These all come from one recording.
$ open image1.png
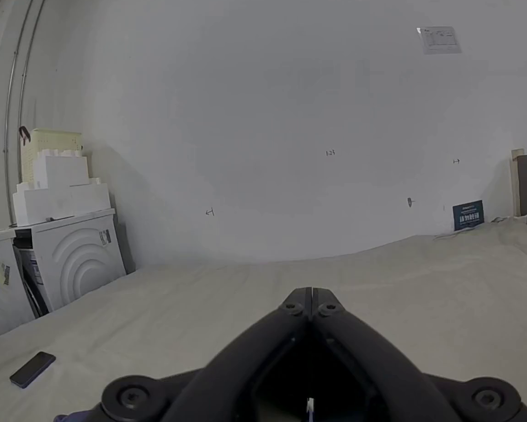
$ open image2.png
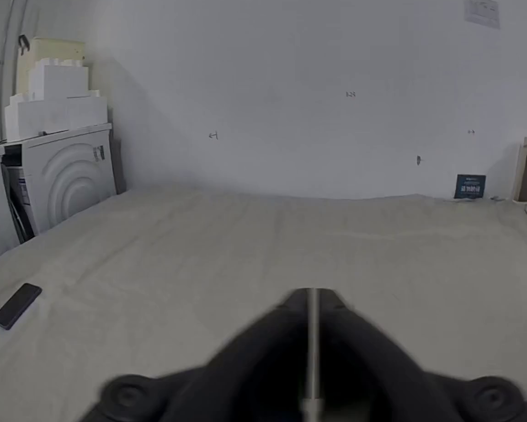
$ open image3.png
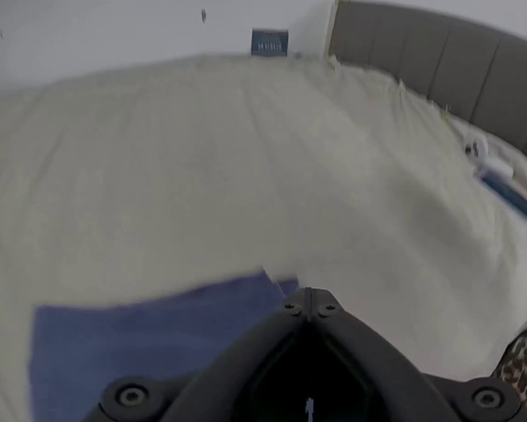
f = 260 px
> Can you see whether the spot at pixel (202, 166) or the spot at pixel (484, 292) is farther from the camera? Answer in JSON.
{"result": "spot at pixel (202, 166)"}
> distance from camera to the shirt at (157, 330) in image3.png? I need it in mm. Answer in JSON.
{"result_mm": 197}
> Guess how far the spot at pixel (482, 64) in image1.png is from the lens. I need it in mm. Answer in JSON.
{"result_mm": 841}
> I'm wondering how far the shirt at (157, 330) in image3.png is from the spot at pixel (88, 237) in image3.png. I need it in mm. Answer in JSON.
{"result_mm": 142}
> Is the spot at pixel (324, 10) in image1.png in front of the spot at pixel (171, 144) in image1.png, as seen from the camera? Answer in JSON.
{"result": true}
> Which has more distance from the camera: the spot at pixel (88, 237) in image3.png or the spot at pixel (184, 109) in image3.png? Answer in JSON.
{"result": "spot at pixel (184, 109) in image3.png"}
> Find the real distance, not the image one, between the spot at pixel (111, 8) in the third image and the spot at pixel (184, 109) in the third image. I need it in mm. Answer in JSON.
{"result_mm": 769}
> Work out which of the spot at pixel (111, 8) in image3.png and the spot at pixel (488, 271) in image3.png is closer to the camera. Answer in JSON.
{"result": "spot at pixel (488, 271) in image3.png"}
